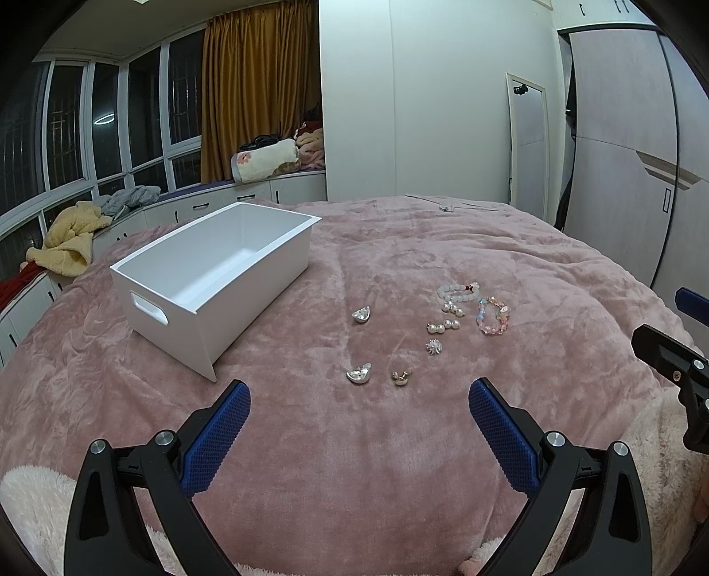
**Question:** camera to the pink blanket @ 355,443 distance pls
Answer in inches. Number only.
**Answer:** 8.6

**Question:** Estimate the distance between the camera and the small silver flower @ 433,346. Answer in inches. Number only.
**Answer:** 12.8

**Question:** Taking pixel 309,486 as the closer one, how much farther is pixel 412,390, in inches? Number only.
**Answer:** 3.6

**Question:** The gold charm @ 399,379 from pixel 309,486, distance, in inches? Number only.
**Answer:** 5.8

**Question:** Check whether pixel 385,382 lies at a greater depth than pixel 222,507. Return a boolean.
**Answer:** True

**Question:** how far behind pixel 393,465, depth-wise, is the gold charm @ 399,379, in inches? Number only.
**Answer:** 3.2

